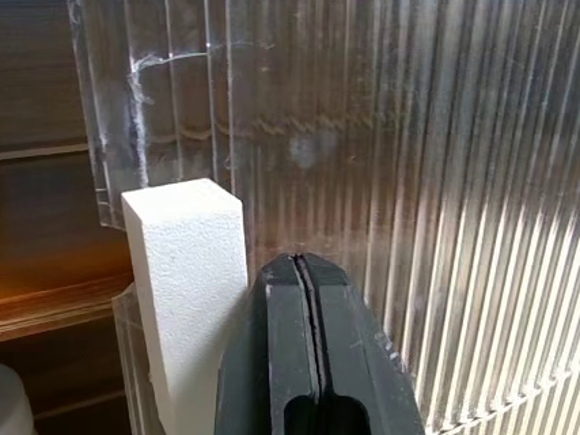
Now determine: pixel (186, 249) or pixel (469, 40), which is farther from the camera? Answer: pixel (469, 40)
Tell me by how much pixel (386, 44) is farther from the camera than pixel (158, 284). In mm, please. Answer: 42 mm
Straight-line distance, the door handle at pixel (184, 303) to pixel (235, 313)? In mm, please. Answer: 10 mm
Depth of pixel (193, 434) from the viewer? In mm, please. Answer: 104 mm
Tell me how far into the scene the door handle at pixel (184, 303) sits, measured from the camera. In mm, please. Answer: 95 mm
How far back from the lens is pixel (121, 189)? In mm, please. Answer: 125 mm
